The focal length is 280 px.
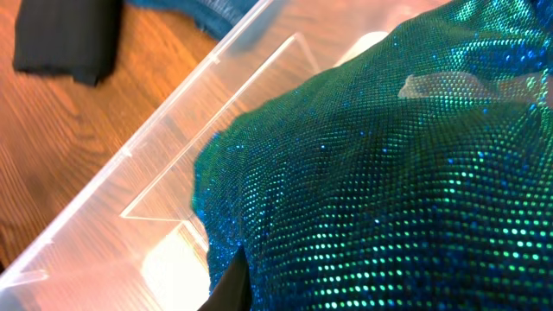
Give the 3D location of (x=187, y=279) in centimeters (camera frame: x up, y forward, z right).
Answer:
(-13.0, 29.0, -9.0)

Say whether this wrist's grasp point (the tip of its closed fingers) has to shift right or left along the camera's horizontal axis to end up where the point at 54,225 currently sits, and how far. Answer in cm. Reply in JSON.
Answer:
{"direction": "left", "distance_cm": 14.3}

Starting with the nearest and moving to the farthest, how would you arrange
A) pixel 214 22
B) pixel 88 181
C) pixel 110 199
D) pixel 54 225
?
1. pixel 54 225
2. pixel 110 199
3. pixel 214 22
4. pixel 88 181

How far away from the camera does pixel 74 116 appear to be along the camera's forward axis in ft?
1.214

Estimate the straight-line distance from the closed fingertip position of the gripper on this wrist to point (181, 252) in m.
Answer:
0.235

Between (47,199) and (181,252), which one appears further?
(47,199)

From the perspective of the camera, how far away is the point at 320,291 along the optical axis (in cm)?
5.9

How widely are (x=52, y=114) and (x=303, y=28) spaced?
0.355m

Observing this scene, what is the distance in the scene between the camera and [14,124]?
394 mm

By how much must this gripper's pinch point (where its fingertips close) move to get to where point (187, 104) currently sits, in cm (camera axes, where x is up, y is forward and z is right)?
(6.9, 9.7, -5.9)

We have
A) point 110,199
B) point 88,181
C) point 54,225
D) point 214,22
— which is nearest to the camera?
point 54,225

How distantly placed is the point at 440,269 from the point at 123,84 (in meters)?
0.395

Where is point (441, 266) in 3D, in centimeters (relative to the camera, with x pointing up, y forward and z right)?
(-2.3, 5.6, 3.4)

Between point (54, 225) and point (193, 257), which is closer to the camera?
point (54, 225)

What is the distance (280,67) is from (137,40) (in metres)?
0.201

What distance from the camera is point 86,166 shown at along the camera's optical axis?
1.155ft

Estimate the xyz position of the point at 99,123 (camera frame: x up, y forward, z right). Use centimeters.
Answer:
(3.9, 35.7, -22.4)

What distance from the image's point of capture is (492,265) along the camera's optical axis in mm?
54

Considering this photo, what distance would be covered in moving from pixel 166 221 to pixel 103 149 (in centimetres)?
14.1

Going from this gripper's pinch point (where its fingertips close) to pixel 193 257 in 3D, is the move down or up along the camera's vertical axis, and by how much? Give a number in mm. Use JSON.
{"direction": "down", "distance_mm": 72}

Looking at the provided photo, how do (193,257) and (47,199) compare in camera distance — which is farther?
(47,199)

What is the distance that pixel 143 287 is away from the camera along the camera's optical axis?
11.86 inches

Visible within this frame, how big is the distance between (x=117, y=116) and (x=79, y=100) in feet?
0.230

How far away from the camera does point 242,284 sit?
0.064 m

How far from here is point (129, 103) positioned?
351mm

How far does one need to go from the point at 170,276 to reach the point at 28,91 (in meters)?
0.344

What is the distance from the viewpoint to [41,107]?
15.25 inches
